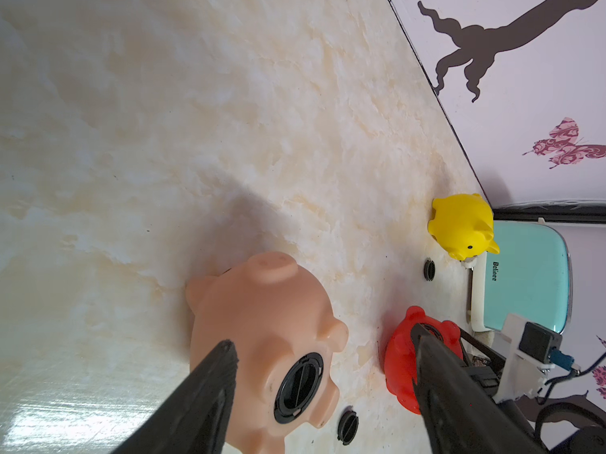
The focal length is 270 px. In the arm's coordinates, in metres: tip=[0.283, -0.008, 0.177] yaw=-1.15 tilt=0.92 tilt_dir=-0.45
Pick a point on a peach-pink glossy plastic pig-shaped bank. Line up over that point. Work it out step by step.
Peach-pink glossy plastic pig-shaped bank: at (266, 307)
Where the gripper would land: (174, 283)
Offset right in the picture ≈ 0.026 m
Offset up in the picture ≈ -0.005 m
Picture right, in the arm's axes = (cos(yaw), sin(yaw)) = (cos(-1.15), sin(-1.15)) = (0.408, -0.913)
Picture up, in the arm's axes = (-sin(yaw), cos(yaw)) = (0.913, 0.408)
Move = offset right × picture right + offset up × picture up = 0.026 × (0.408, -0.913) + (-0.005) × (0.913, 0.408) = (0.006, -0.026) m
New position = tip + move = (0.283, -0.008) + (0.006, -0.026) = (0.289, -0.034) m
Length of the move = √(0.006² + (-0.026)²) = 0.027 m
Already lined up (within 0.02 m)? 0.027 ≥ 0.02, so no
